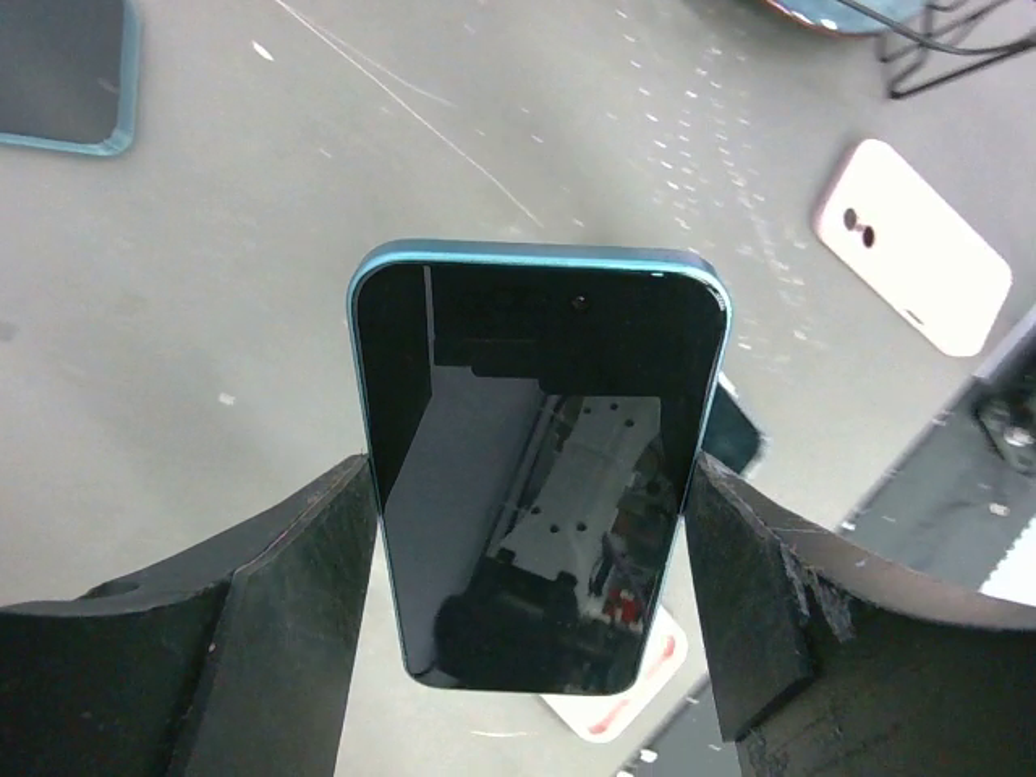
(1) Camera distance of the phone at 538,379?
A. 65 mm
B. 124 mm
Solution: B.
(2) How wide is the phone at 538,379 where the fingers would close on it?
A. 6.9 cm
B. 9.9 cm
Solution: A.
